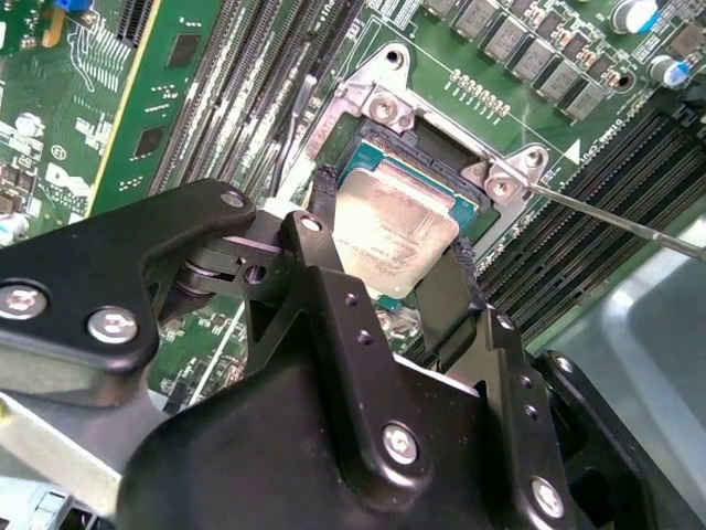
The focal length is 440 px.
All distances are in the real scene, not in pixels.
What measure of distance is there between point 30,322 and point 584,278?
170mm

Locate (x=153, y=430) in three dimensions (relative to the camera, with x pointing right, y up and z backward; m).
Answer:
(-0.027, -0.023, -0.060)

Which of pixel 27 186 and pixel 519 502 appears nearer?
pixel 519 502

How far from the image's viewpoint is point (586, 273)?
0.538 ft

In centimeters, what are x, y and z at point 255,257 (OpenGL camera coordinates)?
(-2.3, 0.1, -10.4)

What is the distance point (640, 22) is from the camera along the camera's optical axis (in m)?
0.114

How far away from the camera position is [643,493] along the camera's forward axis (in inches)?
3.23

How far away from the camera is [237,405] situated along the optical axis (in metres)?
0.063

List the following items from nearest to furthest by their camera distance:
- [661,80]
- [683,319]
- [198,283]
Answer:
[198,283] → [661,80] → [683,319]

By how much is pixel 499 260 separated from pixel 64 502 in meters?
0.240

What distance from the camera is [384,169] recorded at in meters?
0.137

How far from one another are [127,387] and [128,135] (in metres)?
0.084

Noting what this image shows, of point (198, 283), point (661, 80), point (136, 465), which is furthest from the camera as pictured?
point (661, 80)

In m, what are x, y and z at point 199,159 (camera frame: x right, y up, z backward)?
(-0.051, 0.035, -0.147)

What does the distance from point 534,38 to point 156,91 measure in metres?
0.106

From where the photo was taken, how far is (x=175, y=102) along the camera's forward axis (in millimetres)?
131

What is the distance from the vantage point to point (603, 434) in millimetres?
94

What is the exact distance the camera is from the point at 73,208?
0.164 meters

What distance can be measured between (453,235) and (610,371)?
0.254 ft

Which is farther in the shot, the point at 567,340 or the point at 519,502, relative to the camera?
the point at 567,340

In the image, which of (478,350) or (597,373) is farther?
(597,373)

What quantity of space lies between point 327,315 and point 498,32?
3.79 inches

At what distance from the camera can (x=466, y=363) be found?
0.358ft
